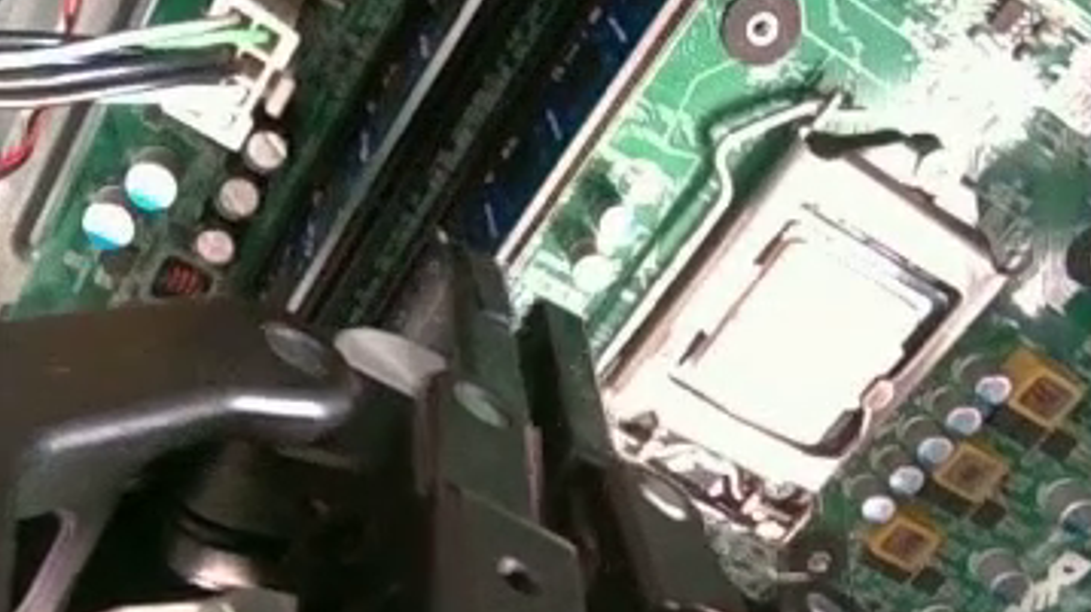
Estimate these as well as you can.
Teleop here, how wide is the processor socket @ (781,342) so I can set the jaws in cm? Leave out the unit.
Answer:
5.9
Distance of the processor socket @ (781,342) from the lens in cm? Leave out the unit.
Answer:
20.4
